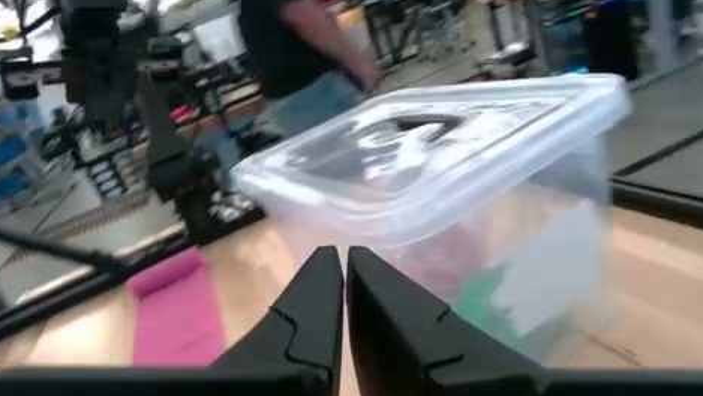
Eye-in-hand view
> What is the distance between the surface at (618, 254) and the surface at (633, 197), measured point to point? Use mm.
87 millimeters
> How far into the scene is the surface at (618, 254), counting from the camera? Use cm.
42.1 centimeters
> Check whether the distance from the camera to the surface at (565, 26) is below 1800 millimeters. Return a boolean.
false
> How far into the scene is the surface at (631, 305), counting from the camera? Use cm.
36.2 centimeters
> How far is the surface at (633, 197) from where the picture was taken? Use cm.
48.0 centimeters
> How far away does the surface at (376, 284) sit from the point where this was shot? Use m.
0.086 meters
